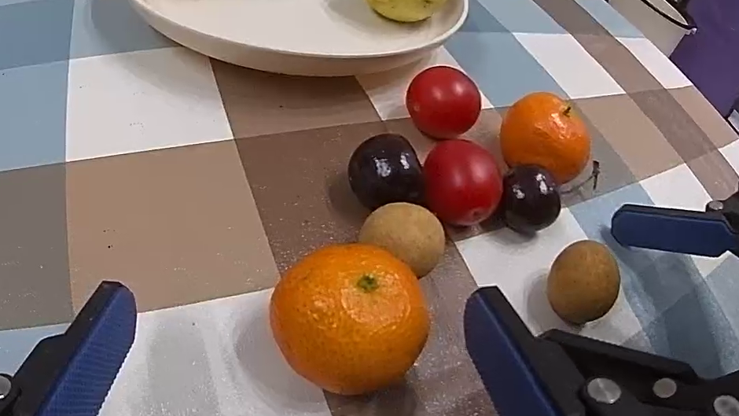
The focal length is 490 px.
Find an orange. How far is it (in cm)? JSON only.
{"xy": [349, 318], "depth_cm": 10.9}
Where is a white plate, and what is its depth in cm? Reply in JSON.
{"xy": [296, 13], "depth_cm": 25.4}
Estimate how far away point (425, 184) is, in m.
0.165
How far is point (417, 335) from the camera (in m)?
0.113
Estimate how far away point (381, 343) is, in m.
0.108
